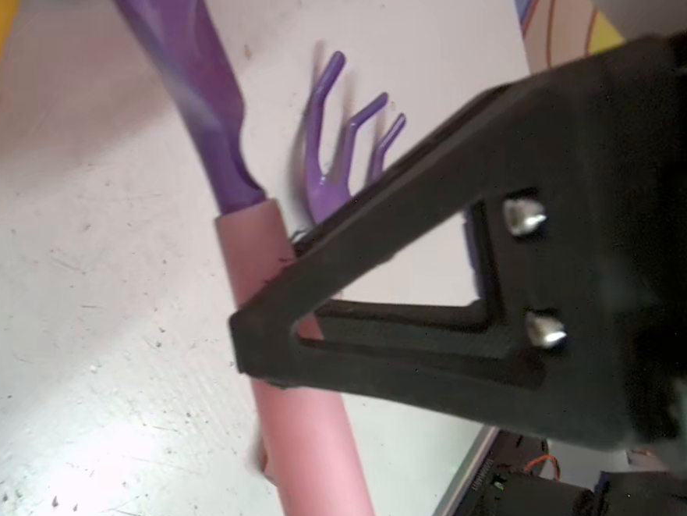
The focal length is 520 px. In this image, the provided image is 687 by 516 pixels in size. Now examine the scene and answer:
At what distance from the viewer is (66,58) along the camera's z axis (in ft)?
0.62

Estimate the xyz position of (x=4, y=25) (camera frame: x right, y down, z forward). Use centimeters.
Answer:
(-11.5, -7.6, 16.3)

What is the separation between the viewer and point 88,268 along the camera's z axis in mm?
192

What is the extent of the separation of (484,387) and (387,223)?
39mm

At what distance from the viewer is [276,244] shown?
0.13 m

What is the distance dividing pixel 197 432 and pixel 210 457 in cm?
1.5

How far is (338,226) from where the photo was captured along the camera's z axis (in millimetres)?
135

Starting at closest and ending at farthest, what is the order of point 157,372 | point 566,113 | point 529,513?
point 566,113
point 157,372
point 529,513

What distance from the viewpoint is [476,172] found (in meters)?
0.12

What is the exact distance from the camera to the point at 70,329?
18.4cm

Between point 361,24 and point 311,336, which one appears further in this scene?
point 361,24

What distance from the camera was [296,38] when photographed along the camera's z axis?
0.30 meters

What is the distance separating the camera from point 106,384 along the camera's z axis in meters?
0.20

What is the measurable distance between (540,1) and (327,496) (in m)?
0.54

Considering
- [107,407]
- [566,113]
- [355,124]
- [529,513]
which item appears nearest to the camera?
[566,113]

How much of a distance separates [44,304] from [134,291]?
0.04 metres

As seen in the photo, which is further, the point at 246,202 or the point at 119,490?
the point at 119,490

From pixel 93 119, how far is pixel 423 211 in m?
0.14

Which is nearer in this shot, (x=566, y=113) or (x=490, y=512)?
(x=566, y=113)

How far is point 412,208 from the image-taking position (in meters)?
0.12

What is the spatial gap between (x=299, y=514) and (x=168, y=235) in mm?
134

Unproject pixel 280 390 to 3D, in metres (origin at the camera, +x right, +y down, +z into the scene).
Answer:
(-0.016, 0.031, 0.130)

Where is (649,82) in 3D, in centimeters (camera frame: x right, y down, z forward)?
(5.0, -2.7, 11.4)
